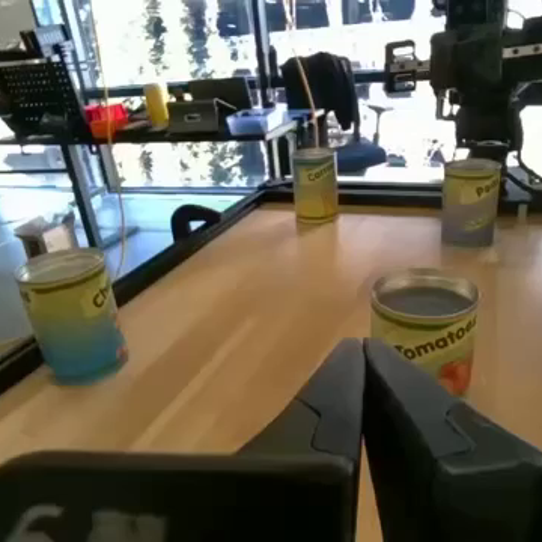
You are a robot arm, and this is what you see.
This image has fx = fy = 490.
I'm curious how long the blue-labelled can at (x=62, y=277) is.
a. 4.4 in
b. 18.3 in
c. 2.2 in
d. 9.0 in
a
